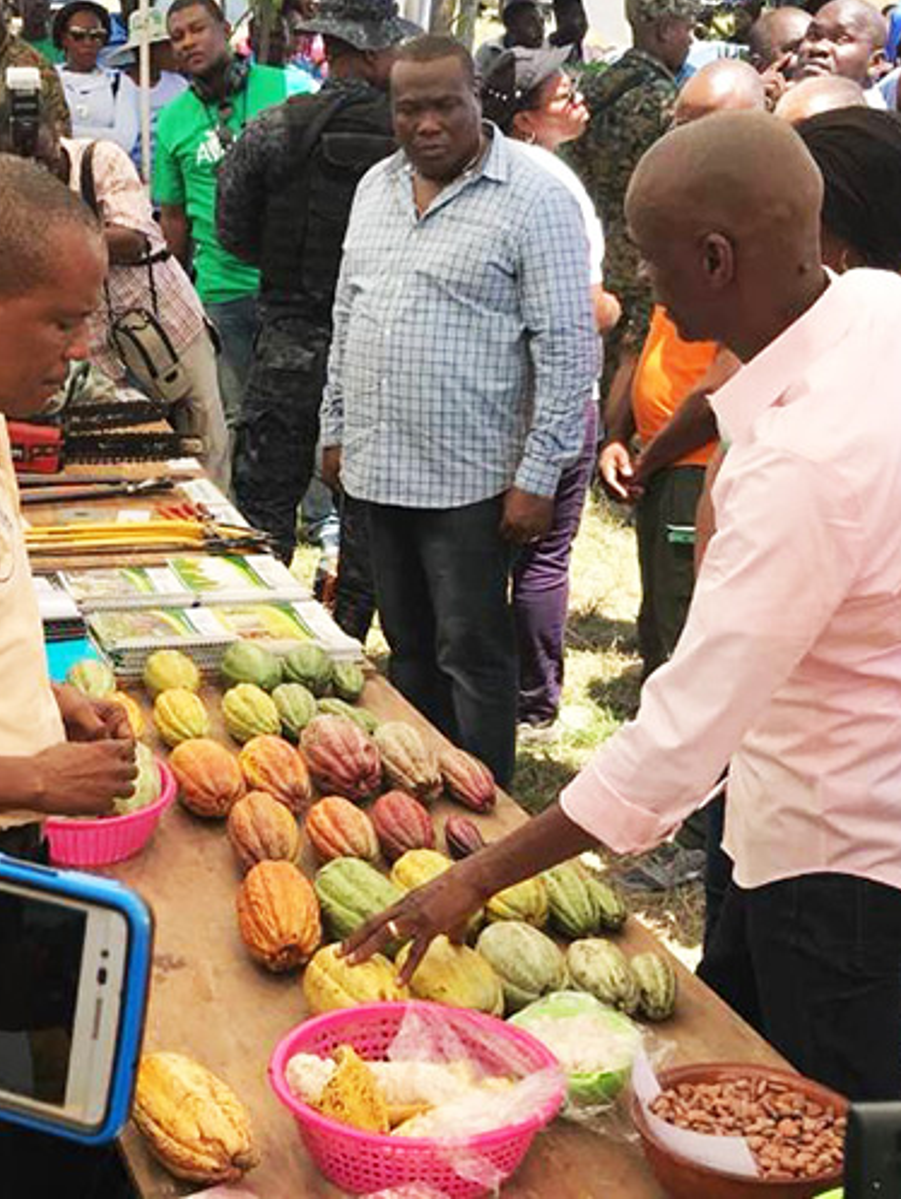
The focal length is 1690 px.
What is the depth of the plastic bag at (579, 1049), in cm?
268.8
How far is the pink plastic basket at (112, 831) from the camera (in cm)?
337.7
